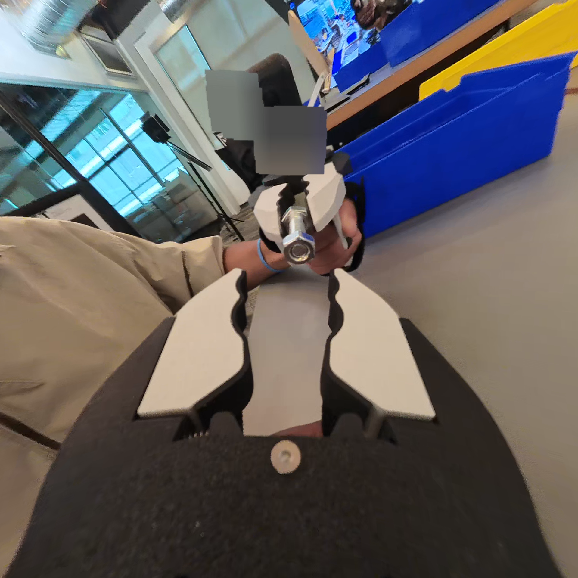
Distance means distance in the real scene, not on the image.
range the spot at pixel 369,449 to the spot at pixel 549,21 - 29.6 in.
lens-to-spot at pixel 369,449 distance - 2.0 in.
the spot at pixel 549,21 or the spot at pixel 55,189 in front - The spot at pixel 549,21.
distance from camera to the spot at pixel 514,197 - 11.3 in.
